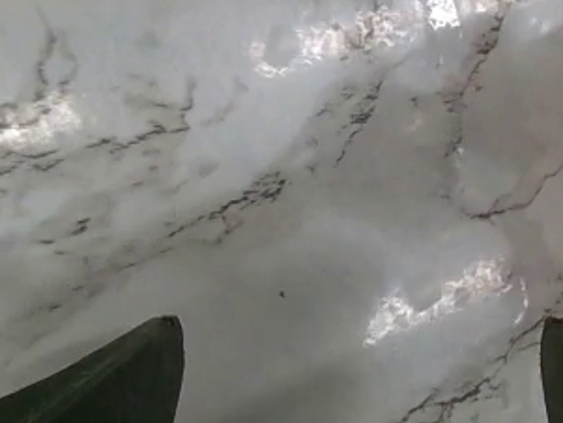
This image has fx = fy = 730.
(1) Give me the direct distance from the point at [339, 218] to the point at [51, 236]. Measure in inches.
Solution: 2.7 in
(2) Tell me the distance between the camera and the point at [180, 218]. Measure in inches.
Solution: 7.2 in
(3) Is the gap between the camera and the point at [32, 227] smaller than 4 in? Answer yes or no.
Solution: No
